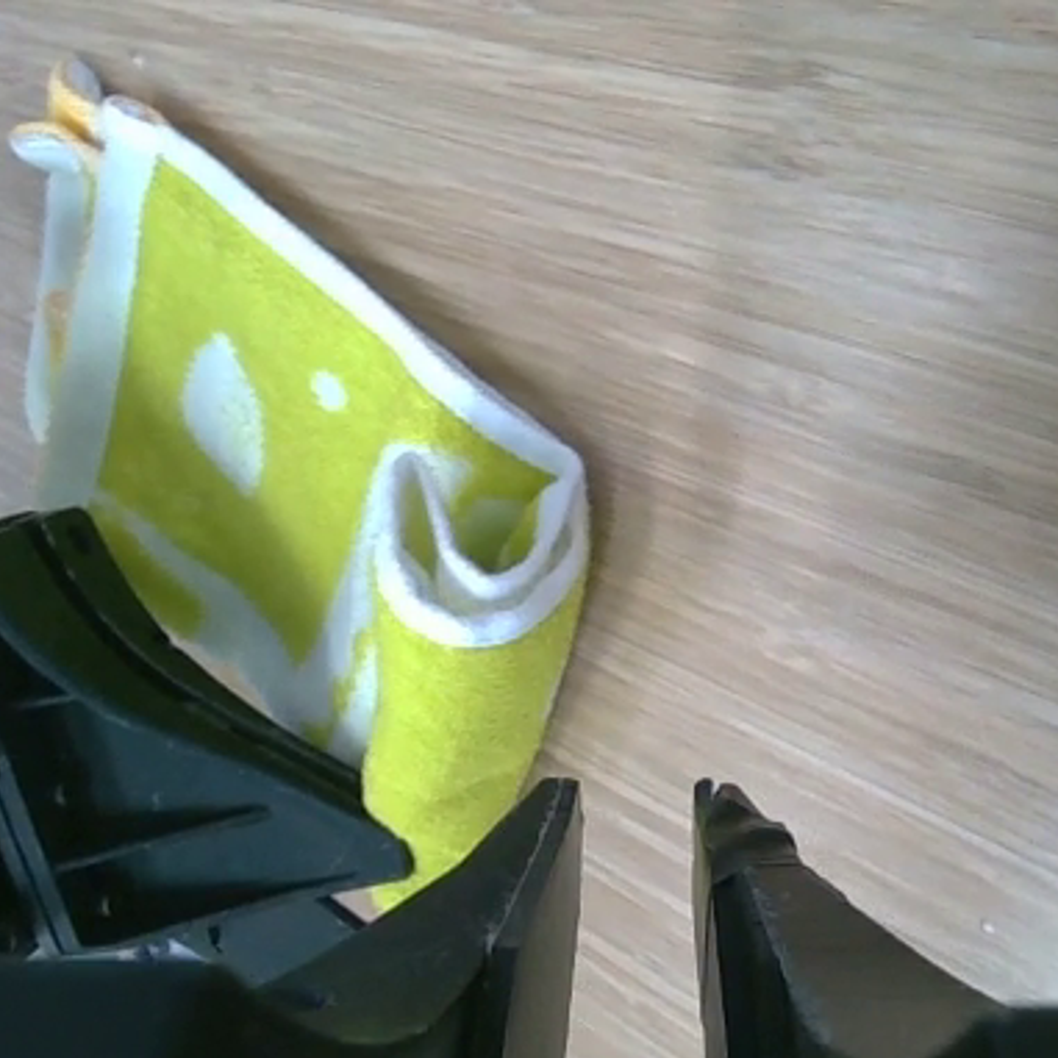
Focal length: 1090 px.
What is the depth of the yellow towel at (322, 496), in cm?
26.4
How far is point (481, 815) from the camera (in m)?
0.260
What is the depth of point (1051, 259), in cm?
14.6
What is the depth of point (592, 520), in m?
0.222
